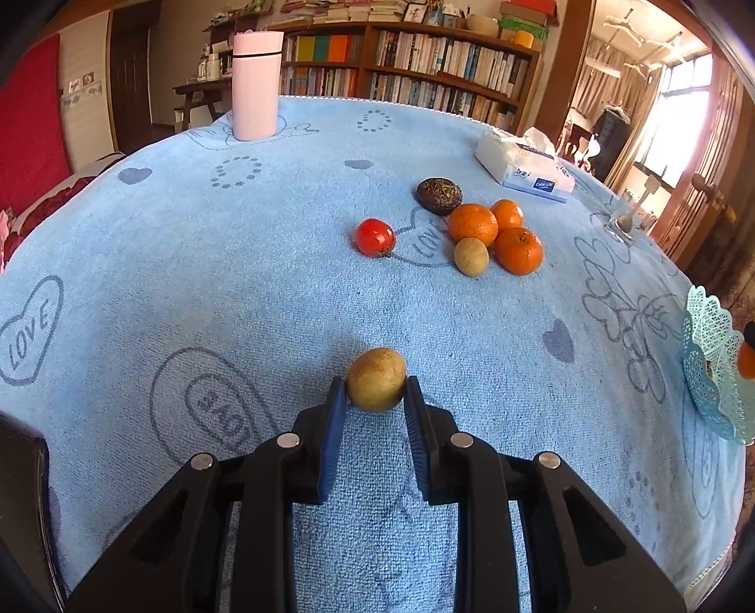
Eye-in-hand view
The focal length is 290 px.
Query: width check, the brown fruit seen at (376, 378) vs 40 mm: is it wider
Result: no
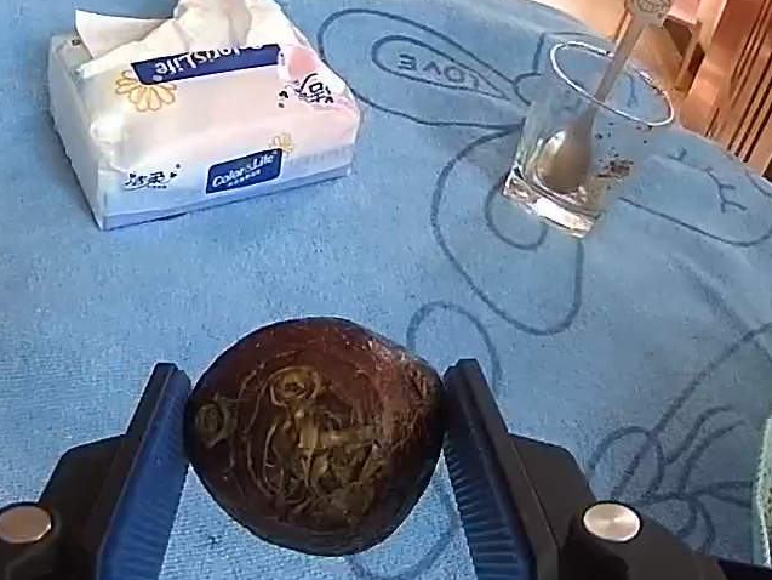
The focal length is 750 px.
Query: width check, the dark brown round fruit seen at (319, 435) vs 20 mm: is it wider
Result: yes
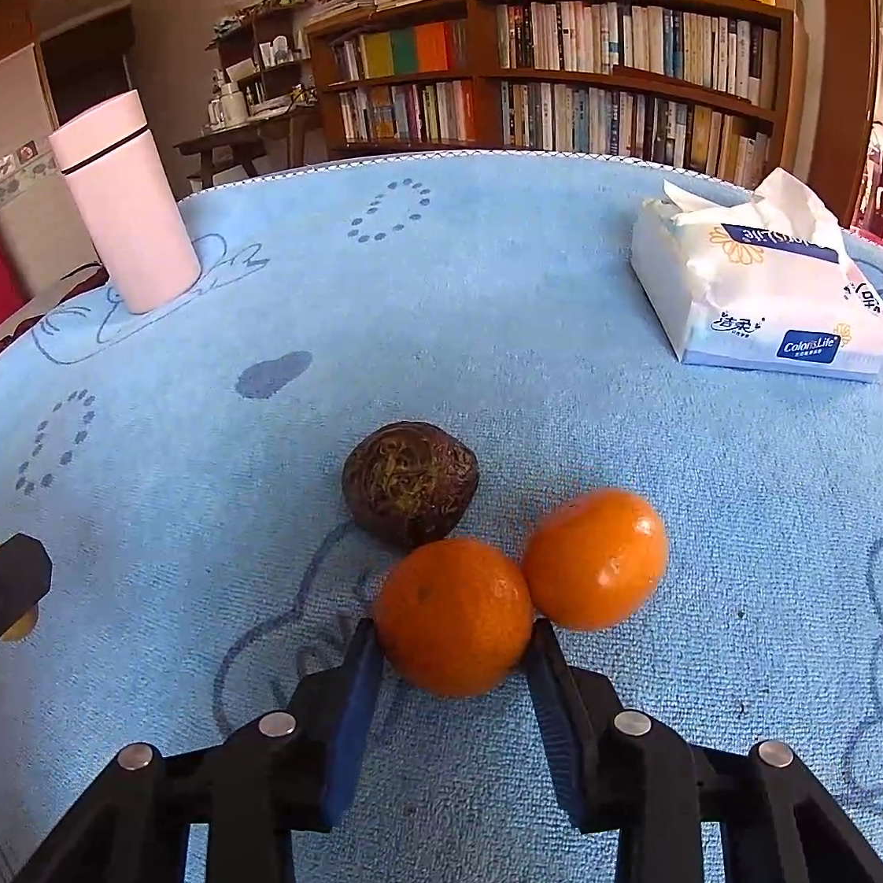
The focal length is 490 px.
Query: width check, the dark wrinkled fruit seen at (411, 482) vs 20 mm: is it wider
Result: yes
